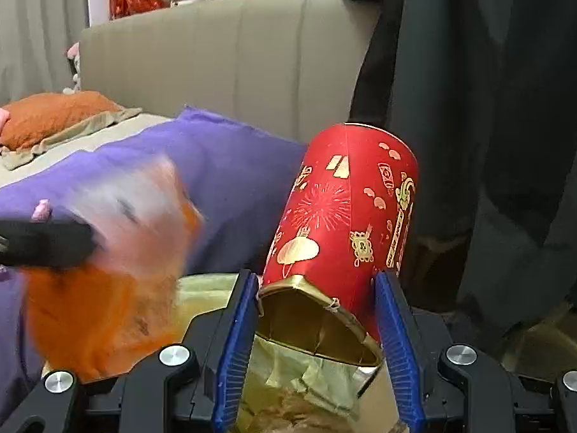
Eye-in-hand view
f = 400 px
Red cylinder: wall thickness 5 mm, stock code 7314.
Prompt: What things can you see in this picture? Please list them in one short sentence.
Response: A red and gold cylinder, black gripper fingers with blue pads, a blurry orange and white item, a bed with purple and orange bedding, a dark curtain, and a pale crinkled bag.

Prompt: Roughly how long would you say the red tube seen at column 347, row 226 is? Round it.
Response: Around 0.09 meters

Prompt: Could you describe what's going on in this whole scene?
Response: A black gripper with blue pads has a red cylinder decorated in gold between its fingers, tilted over a pale crinkled bag. Another black gripper part is visible at the left, near a blurry orange and white item. Behind them are a bed with purple and orange bedding and a dark curtain.

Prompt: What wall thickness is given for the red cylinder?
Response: 5 mm

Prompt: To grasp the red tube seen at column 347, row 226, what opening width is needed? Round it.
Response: Around 0.04 meters

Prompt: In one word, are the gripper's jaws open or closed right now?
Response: Open

